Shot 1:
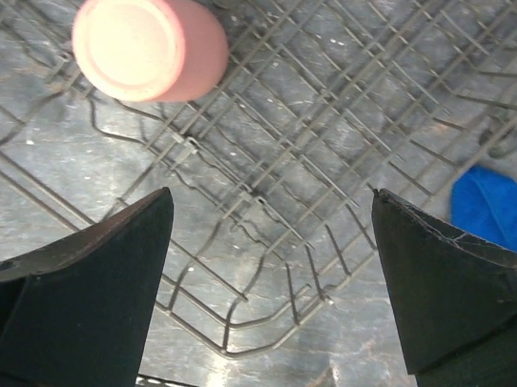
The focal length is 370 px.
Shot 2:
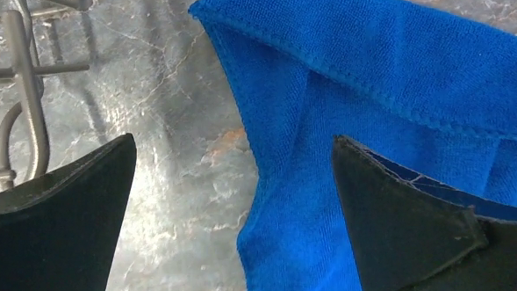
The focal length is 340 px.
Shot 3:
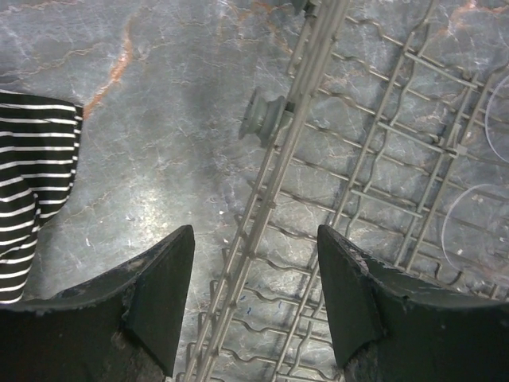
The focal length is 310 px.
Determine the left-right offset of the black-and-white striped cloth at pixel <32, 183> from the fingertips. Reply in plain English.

0.153m to the left to line up with the black-and-white striped cloth at pixel <32, 183>.

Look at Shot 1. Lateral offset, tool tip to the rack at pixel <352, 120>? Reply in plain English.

Roughly 0.075m to the right for the rack at pixel <352, 120>.

